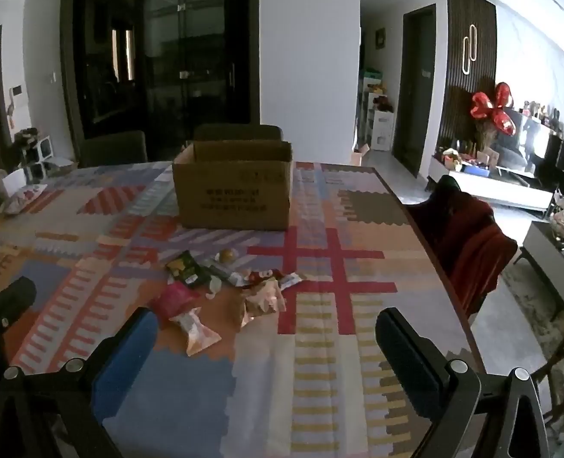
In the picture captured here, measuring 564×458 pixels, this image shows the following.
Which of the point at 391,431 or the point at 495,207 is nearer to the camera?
the point at 391,431

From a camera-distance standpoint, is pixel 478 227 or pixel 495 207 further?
pixel 495 207

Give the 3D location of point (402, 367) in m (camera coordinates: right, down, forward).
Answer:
(0.044, 0.050, 0.079)

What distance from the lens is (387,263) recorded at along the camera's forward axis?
0.471 meters

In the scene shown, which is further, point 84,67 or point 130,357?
point 84,67

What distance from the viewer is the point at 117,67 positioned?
146.8cm

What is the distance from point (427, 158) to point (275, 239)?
265.0 centimetres

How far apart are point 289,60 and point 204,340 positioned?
5.019ft

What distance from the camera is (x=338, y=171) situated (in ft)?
2.779

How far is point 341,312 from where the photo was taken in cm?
37.7

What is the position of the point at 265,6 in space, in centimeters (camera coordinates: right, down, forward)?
(-7.6, -128.6, 113.0)

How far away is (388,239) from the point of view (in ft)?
1.754

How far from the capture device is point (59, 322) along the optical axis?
0.306m

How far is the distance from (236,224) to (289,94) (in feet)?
4.014

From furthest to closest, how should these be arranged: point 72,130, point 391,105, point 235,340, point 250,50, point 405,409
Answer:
point 391,105 → point 72,130 → point 250,50 → point 235,340 → point 405,409

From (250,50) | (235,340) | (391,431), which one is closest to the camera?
(391,431)

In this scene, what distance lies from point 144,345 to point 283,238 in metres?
0.448

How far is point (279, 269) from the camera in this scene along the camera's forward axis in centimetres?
45.4

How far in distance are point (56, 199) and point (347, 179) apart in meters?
1.006

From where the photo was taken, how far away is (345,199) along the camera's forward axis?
2.230 ft

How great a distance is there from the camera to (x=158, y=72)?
56.79 inches

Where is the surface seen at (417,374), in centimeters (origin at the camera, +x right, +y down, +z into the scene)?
(4.5, 4.7, 6.9)

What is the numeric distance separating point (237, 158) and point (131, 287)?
1.217 ft
